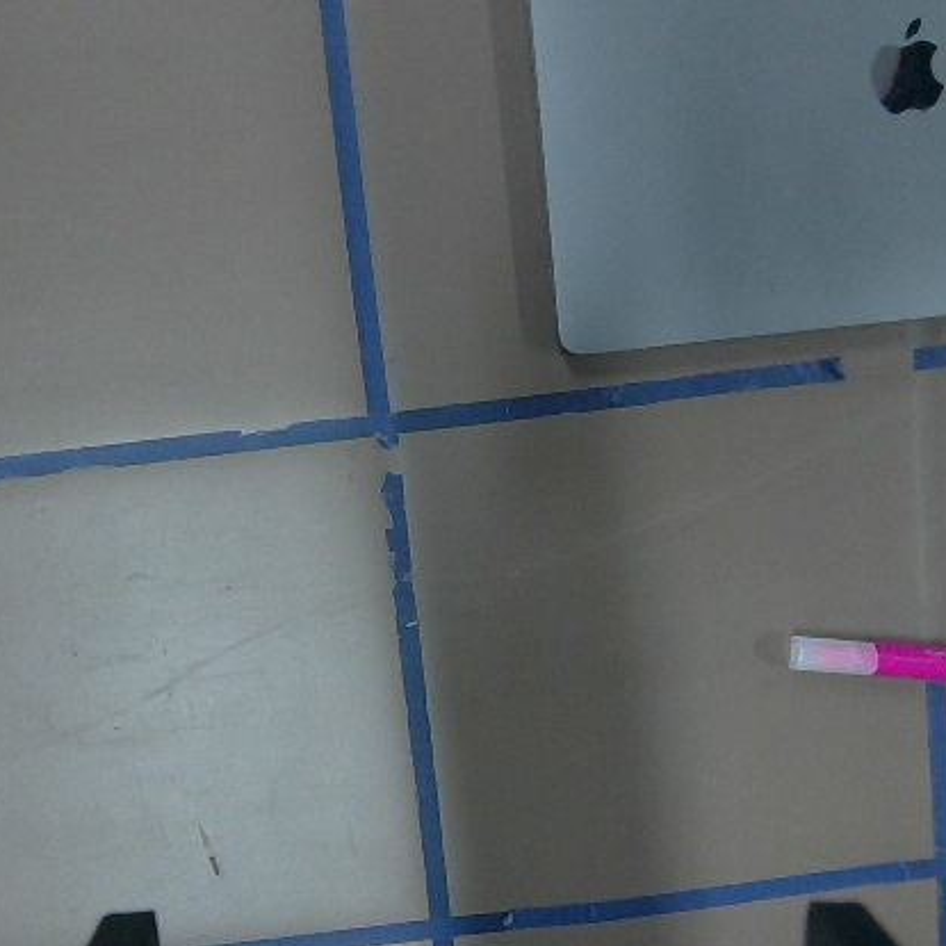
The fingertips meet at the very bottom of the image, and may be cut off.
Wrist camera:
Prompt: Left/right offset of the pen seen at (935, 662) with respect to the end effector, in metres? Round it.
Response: 0.23 right

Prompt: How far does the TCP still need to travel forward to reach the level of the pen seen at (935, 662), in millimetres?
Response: 316

